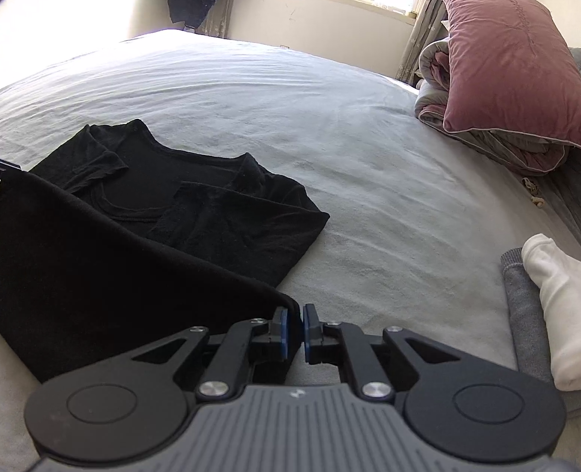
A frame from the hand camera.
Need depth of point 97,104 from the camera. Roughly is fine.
I'd say 0.39 metres.
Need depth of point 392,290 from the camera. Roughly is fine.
I'd say 0.22 metres.
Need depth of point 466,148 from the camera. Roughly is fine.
I'd say 0.58 metres.
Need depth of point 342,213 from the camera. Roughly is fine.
I'd say 0.28 metres.
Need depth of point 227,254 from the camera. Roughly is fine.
I'd say 0.21 metres.
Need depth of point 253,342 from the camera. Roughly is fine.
I'd say 0.09 metres.
